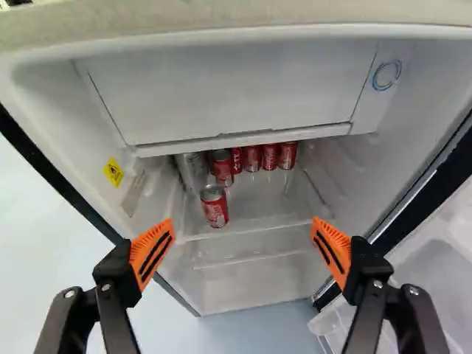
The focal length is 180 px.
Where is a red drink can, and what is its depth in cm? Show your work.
Position in the image: (251, 153)
Endpoints: (243, 158), (261, 158)
Span in the image = 261 - 243 = 18 px
True span ≈ 5.8 cm
Distance = focal length * true span / span in the image = 180 * 5.8 / 18 = 58.0 cm
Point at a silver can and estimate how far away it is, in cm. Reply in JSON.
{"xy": [192, 166], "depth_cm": 44.2}
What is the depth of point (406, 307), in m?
0.095
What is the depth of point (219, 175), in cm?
50.3
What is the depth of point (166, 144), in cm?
25.4
